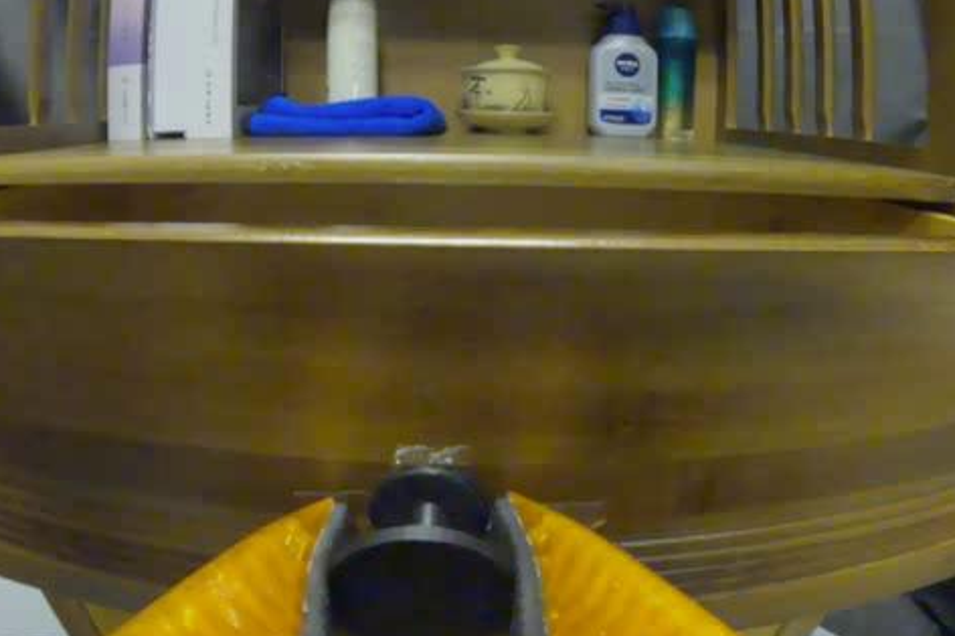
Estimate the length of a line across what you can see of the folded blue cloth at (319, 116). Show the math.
Real size ≈ 14.2 cm
Edge pixels: (249, 116), (444, 116)
Size in pixels = 444 - 249 = 195 px
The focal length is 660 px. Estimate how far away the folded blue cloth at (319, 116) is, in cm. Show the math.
Depth = focal length * real size / size in pixels = 660 * 14.2 / 195 = 48.1 cm
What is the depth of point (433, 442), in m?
0.145
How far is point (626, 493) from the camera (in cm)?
14.8
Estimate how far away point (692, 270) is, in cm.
13.5
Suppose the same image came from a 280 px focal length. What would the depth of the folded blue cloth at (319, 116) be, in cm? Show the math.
Depth = focal length * real size / size in pixels = 280 * 14.2 / 195 = 20.4 cm
